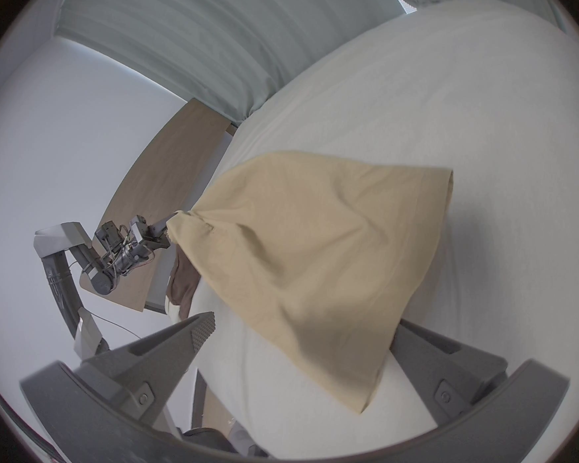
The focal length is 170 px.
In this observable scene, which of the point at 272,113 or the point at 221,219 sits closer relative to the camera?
the point at 221,219

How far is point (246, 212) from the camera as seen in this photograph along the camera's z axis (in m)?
0.246

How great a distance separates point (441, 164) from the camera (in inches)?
5.06

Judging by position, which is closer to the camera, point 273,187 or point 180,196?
point 273,187

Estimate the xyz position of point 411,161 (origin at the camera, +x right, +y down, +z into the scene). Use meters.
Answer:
(0.135, -0.077, 0.155)

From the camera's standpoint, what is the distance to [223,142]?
123.5 cm

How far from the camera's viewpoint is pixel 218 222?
263 millimetres

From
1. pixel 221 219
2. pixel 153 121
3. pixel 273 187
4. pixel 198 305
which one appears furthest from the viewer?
pixel 153 121

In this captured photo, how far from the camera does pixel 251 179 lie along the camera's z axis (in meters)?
0.233

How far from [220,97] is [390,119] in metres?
1.401

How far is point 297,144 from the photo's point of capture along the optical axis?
0.368 metres

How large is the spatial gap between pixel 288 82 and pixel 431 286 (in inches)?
52.33

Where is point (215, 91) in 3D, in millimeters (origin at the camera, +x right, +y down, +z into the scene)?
(-572, -1057, 1017)

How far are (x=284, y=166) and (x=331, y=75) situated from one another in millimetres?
536

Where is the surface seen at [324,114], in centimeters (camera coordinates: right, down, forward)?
(7.9, -26.6, 34.0)

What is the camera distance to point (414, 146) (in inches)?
6.20

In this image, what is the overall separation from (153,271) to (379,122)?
111.5cm

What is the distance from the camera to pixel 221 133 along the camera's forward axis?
46.84 inches

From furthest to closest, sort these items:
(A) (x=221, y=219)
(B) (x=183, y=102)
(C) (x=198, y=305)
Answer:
(B) (x=183, y=102)
(C) (x=198, y=305)
(A) (x=221, y=219)

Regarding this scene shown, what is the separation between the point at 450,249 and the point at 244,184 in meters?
0.253

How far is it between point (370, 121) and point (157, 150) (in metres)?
1.221

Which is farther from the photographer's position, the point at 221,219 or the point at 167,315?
the point at 167,315

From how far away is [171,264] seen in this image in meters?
0.859
